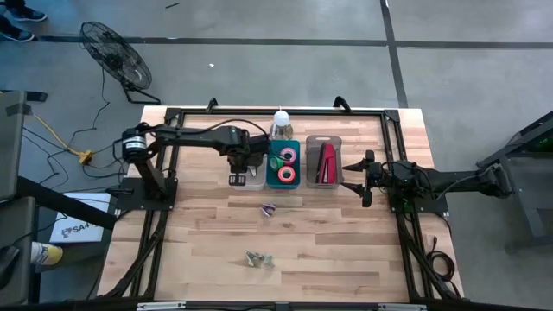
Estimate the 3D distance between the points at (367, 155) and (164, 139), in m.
0.630
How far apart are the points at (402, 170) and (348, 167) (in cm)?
18.4
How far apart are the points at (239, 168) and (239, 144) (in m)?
0.179
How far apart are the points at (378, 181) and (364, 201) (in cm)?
7.7
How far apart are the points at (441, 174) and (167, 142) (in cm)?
80.7
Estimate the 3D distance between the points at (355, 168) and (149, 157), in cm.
64.6
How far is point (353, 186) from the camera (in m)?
0.899
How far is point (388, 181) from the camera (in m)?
0.872
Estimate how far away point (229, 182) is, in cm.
91.9
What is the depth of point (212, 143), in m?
0.759
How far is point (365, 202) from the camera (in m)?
0.861
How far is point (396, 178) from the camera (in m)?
0.826
